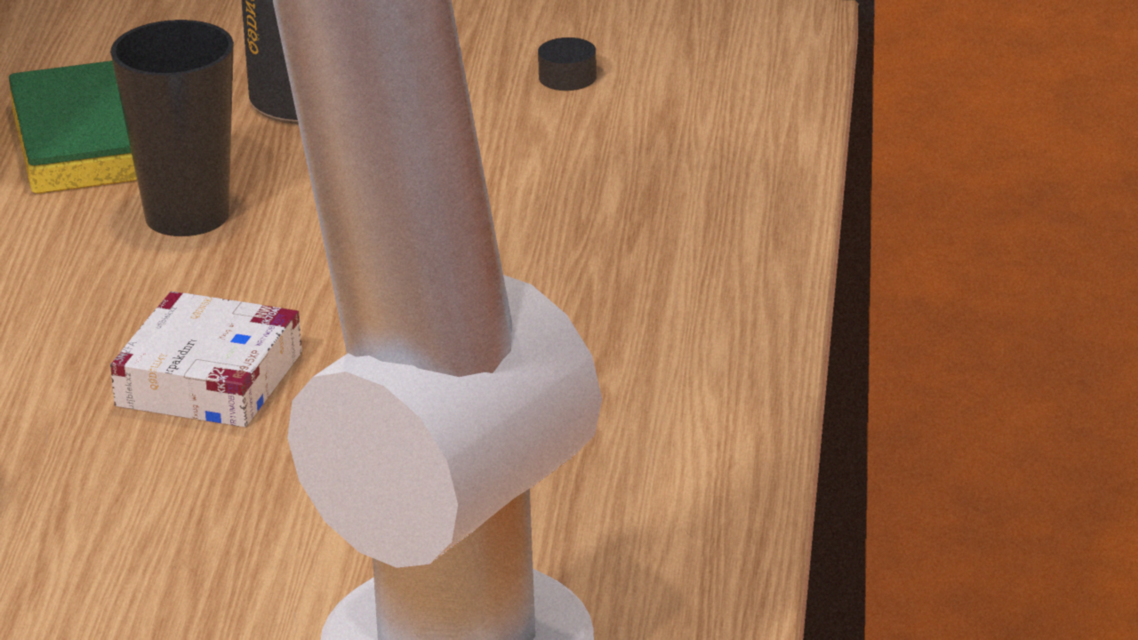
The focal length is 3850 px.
Q1. which one is more distant pixel (x=885, y=48) or the box at (x=206, y=358)
A1. Pixel (x=885, y=48) is deeper.

Q2. What distance separates pixel (x=673, y=585) from the camera?
A2. I'd estimate 1.91 metres.

Q3. what is distance of the cap at (x=567, y=63) to the camera
A3. 2.36 metres.

Q4. Identify whichever of the sponge at (x=71, y=127) and pixel (x=829, y=572) lies farther from the camera.
A4. It would be pixel (x=829, y=572).

